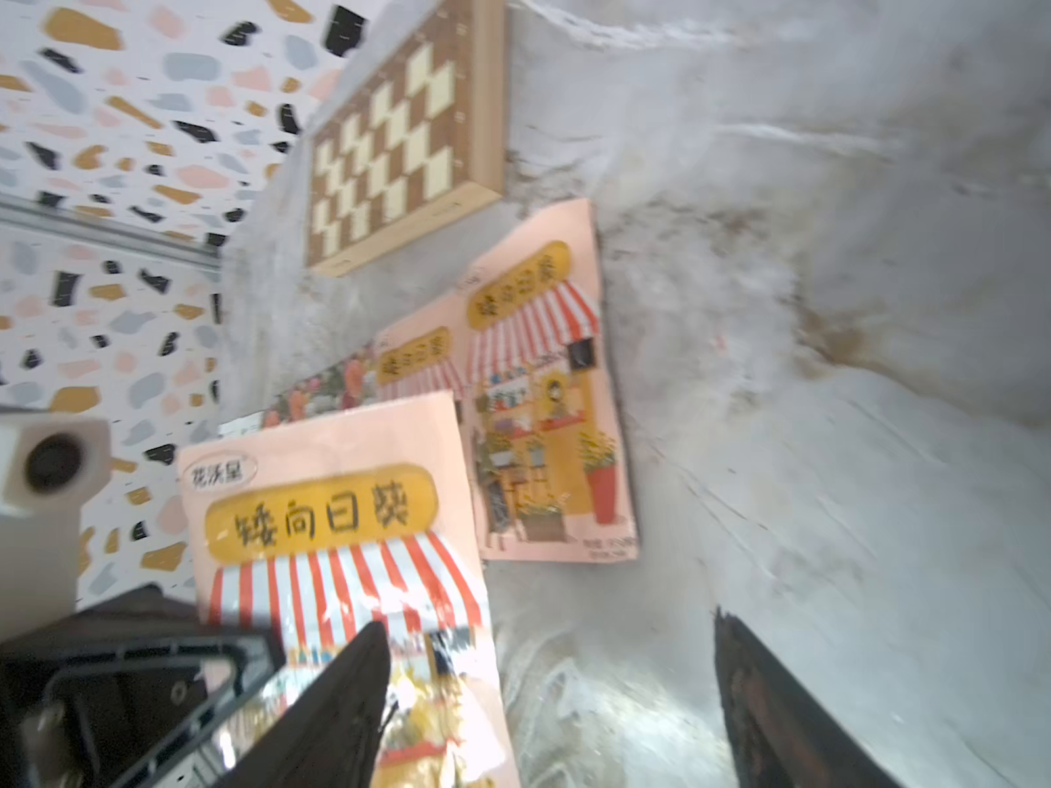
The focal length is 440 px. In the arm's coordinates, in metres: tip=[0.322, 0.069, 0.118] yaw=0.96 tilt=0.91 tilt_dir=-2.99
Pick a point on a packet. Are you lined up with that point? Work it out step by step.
Packet: at (327, 507)
Going straight down, the gripper lands at: (732, 562)
Error right in the picture ~ -0.093 m
Error up in the picture ~ 0.021 m
Picture right, in the arm's axes = (cos(yaw), sin(yaw)) = (cos(0.96), sin(0.96)) = (0.574, 0.819)
Picture up, in the arm's axes = (-sin(yaw), cos(yaw)) = (-0.819, 0.574)
Move = error right * picture right + error up * picture up = -0.093 * (0.574, 0.819) + 0.021 * (-0.819, 0.574) = (-0.071, -0.064) m
New position = tip + move = (0.322, 0.069) + (-0.071, -0.064) = (0.251, 0.005) m
Distance to move = sqrt((-0.071)**2 + (-0.064)**2) = 0.096 m
Lined up (within 0.02 m)? 0.096 >= 0.02, so no
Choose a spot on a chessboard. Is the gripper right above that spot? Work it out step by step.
Chessboard: at (410, 146)
Going straight down, the gripper lands at: (732, 562)
Error right in the picture ~ -0.186 m
Error up in the picture ~ 0.230 m
Picture right, in the arm's axes = (cos(yaw), sin(yaw)) = (cos(0.96), sin(0.96)) = (0.574, 0.819)
Picture up, in the arm's axes = (-sin(yaw), cos(yaw)) = (-0.819, 0.574)
Move = error right * picture right + error up * picture up = -0.186 * (0.574, 0.819) + 0.230 * (-0.819, 0.574) = (-0.295, -0.020) m
New position = tip + move = (0.322, 0.069) + (-0.295, -0.020) = (0.027, 0.049) m
Distance to move = sqrt((-0.295)**2 + (-0.020)**2) = 0.296 m
Lined up (within 0.02 m)? 0.296 >= 0.02, so no
